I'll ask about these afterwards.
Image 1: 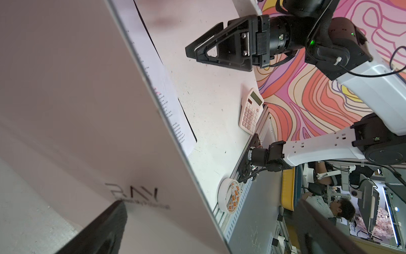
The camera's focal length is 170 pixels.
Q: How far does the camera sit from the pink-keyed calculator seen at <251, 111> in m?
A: ~0.625 m.
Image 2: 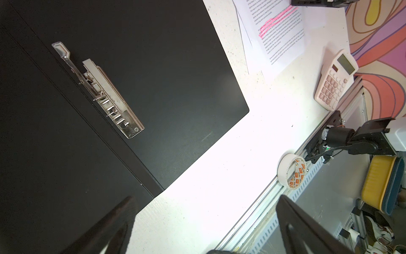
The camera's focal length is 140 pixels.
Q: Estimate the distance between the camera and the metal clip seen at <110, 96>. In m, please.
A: ~0.185 m.
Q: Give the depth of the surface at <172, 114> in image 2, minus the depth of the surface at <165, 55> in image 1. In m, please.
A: -0.101 m.
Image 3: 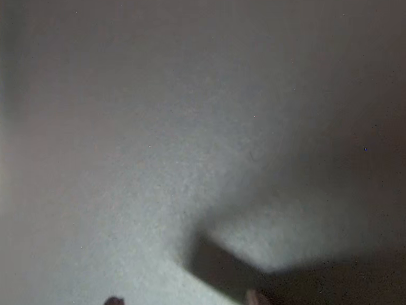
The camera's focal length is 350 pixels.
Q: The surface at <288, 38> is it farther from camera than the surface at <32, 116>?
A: No.
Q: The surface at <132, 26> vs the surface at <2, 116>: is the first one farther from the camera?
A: No.
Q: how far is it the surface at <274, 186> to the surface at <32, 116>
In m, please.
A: ~0.093 m.
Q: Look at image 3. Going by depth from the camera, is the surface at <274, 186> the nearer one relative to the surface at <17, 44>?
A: Yes.
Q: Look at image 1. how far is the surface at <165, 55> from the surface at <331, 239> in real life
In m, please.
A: ~0.357 m.
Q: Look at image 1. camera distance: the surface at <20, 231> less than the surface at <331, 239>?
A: No.
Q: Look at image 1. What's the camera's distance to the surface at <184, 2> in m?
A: ~0.394 m.
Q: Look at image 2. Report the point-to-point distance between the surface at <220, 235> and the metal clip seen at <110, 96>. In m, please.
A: ~0.343 m.
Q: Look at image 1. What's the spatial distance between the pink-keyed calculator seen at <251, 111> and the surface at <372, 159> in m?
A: ~0.345 m.
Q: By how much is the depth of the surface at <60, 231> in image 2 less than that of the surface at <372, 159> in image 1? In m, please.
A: 0.162 m.
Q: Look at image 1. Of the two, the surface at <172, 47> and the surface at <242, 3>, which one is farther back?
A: The surface at <172, 47>.
